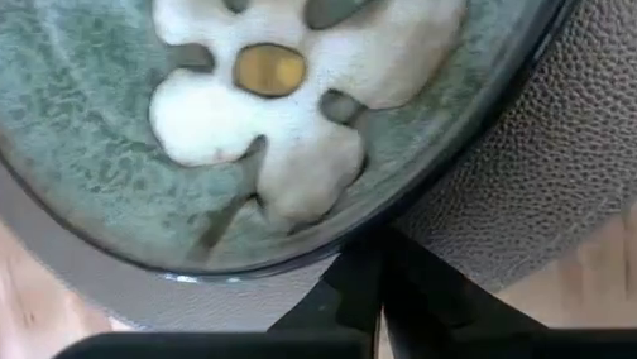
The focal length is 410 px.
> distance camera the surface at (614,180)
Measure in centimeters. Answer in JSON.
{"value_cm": 8.0}
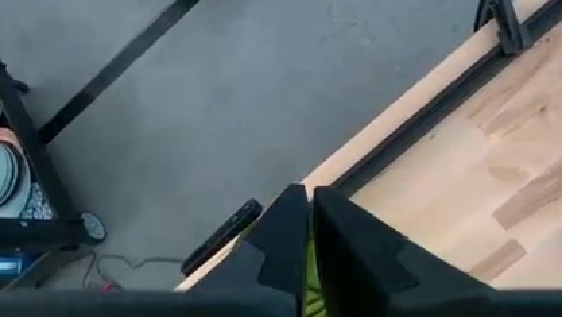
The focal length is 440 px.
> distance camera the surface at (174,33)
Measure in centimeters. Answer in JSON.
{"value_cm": 152.7}
